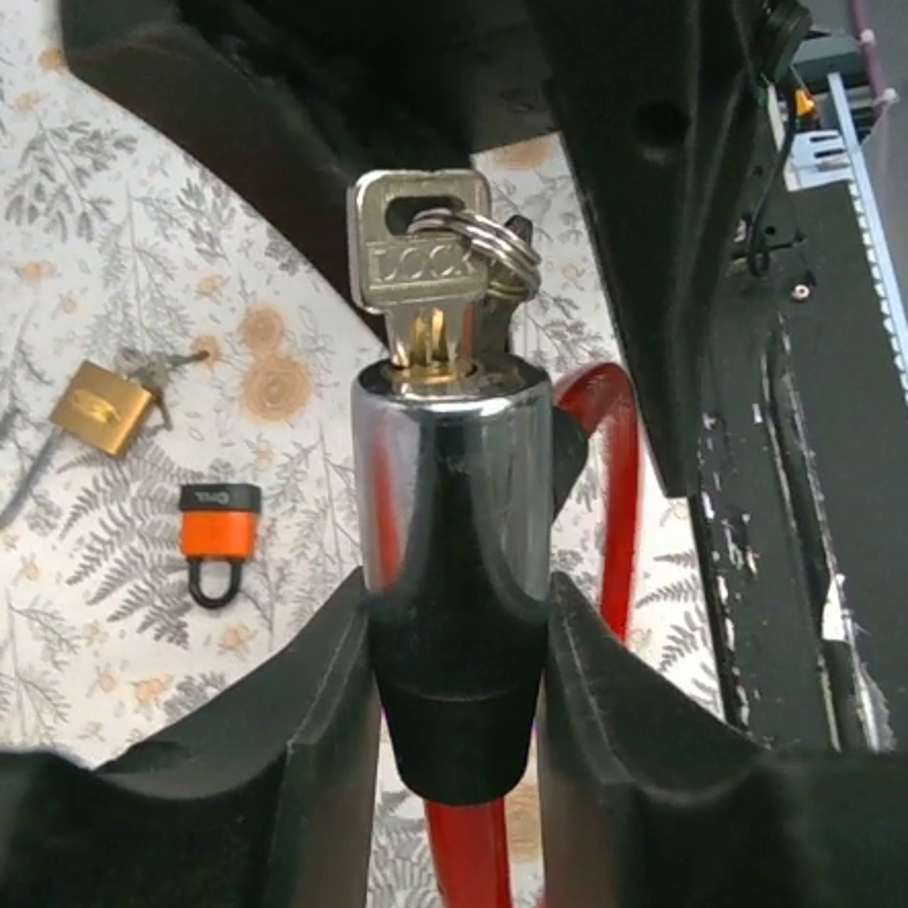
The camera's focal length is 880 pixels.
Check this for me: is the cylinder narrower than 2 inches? yes
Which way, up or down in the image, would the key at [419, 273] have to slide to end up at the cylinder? down
